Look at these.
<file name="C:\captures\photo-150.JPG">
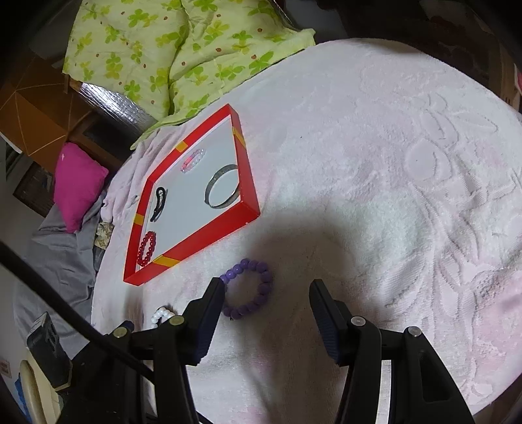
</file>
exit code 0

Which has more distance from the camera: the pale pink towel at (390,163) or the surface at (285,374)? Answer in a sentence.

Comparing the surface at (285,374) with the pale pink towel at (390,163), the object at greater depth is the pale pink towel at (390,163).

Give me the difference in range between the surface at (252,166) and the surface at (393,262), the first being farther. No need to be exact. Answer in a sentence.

The front-to-back separation from the surface at (393,262) back to the surface at (252,166) is 5 inches.

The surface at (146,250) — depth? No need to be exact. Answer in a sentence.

As far as I can tell, the surface at (146,250) is 12 inches from the camera.

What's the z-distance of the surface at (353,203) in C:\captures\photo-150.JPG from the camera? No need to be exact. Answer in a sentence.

The surface at (353,203) in C:\captures\photo-150.JPG sits 6 inches from the camera.

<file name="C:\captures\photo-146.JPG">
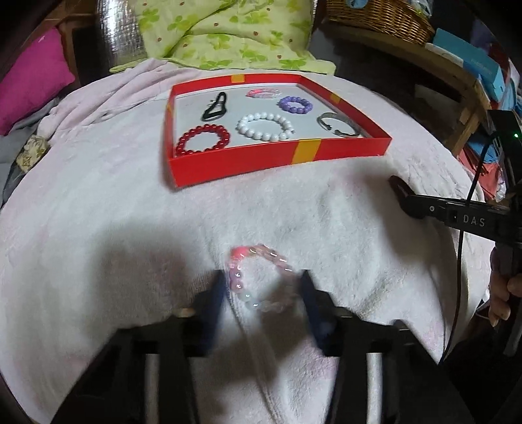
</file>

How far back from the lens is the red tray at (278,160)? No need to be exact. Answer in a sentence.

The red tray at (278,160) sits 7 inches from the camera.

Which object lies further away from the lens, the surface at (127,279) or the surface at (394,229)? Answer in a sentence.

Seen from the camera, of the surface at (127,279) and the surface at (394,229) the further one is the surface at (394,229).

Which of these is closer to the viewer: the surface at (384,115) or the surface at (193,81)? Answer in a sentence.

Looking at the surface at (384,115) and the surface at (193,81), the camera sits closer to the surface at (193,81).

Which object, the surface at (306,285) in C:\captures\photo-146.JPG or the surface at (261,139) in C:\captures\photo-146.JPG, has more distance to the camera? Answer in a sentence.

When the surface at (306,285) in C:\captures\photo-146.JPG and the surface at (261,139) in C:\captures\photo-146.JPG are compared by camera distance, the farther is the surface at (261,139) in C:\captures\photo-146.JPG.

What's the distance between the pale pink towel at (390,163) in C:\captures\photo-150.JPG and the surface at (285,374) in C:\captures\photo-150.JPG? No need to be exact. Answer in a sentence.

The real-world distance between the pale pink towel at (390,163) in C:\captures\photo-150.JPG and the surface at (285,374) in C:\captures\photo-150.JPG is approximately 8 inches.

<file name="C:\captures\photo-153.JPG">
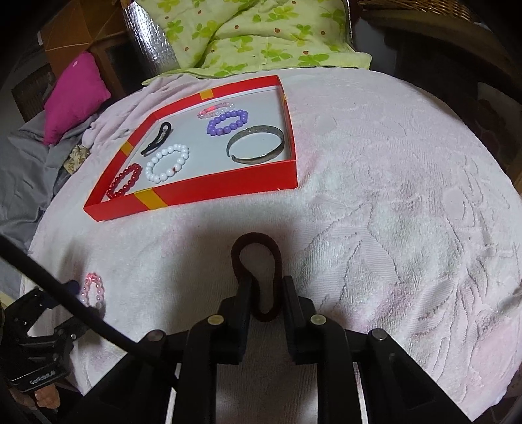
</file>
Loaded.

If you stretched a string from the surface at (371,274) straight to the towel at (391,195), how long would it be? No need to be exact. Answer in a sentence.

The distance of the surface at (371,274) from the towel at (391,195) is about 3 inches.

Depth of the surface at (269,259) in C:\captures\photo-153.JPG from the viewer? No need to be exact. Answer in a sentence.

In camera coordinates, the surface at (269,259) in C:\captures\photo-153.JPG has a depth of 5 inches.

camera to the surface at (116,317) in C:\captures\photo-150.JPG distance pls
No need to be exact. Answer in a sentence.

Measured from the camera, the surface at (116,317) in C:\captures\photo-150.JPG is 12 inches away.

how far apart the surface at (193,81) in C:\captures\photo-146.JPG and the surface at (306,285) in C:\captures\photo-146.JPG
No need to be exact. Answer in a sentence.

The real-world distance between the surface at (193,81) in C:\captures\photo-146.JPG and the surface at (306,285) in C:\captures\photo-146.JPG is approximately 15 inches.

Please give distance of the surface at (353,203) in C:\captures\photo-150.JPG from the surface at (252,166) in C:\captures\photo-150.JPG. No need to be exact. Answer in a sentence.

The distance separating the surface at (353,203) in C:\captures\photo-150.JPG and the surface at (252,166) in C:\captures\photo-150.JPG is roughly 5 inches.

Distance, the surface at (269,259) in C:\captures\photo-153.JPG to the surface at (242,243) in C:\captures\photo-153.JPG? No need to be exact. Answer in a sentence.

The distance separating the surface at (269,259) in C:\captures\photo-153.JPG and the surface at (242,243) in C:\captures\photo-153.JPG is roughly 1 inch.

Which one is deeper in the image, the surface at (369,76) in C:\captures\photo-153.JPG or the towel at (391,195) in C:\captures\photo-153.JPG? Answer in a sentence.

Ranking the towel at (391,195) in C:\captures\photo-153.JPG and the surface at (369,76) in C:\captures\photo-153.JPG by depth, the farther comes out as the surface at (369,76) in C:\captures\photo-153.JPG.

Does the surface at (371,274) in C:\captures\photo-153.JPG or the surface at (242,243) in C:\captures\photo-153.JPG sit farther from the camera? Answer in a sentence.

Between the surface at (242,243) in C:\captures\photo-153.JPG and the surface at (371,274) in C:\captures\photo-153.JPG, the one that lies farther from the camera is the surface at (242,243) in C:\captures\photo-153.JPG.

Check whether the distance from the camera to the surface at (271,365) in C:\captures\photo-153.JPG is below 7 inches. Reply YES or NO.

YES

